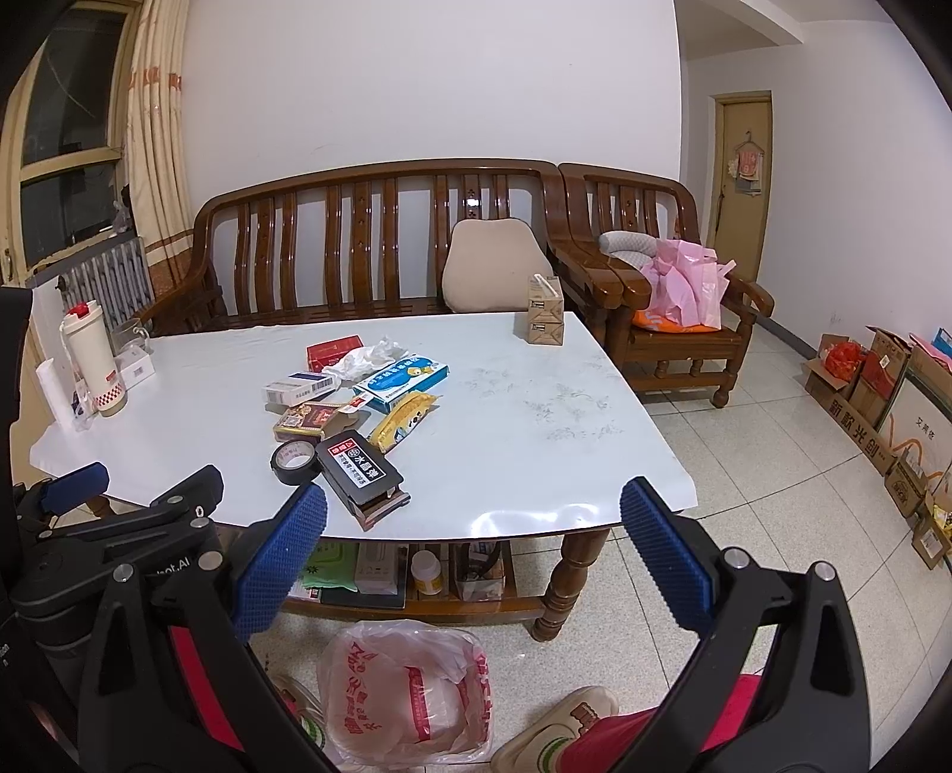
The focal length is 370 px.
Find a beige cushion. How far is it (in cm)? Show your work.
Position in the image: (494, 258)
Endpoints: (445, 266), (549, 263)
Apparent span = √((549 − 445)² + (266 − 263)²) = 104 px
Actual span ≈ 38.3 cm
Distance from the camera = focal length × actual span ÷ apparent span = 370 × 38.3 ÷ 104 = 136.3 cm
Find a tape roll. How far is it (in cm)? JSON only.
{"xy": [296, 465], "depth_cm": 34.1}
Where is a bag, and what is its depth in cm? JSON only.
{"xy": [404, 688], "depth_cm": 49.4}
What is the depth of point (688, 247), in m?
1.030
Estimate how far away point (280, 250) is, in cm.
138.3
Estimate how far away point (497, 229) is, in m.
1.326
